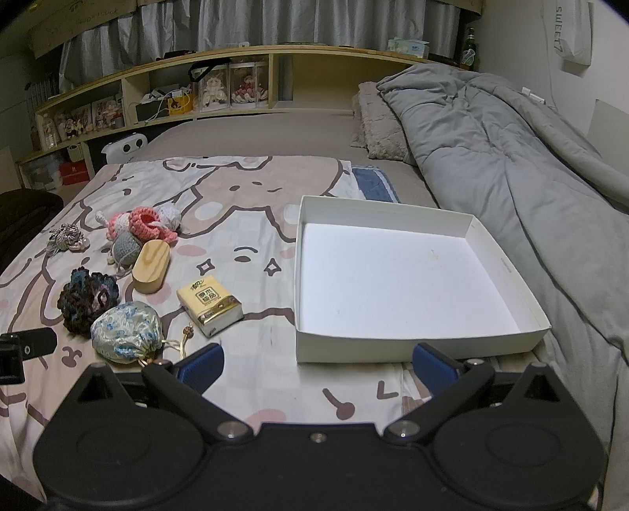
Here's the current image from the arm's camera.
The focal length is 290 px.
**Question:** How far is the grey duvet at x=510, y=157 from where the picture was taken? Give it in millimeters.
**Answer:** 528 millimeters

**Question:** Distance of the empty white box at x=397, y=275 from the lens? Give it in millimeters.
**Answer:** 407 millimeters

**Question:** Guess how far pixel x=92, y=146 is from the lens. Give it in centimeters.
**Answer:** 108.5 centimeters

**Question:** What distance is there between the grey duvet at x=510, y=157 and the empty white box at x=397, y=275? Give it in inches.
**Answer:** 17.2 inches

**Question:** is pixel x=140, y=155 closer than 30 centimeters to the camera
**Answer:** no

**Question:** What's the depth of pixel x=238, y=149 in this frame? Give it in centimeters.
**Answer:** 78.9 centimeters

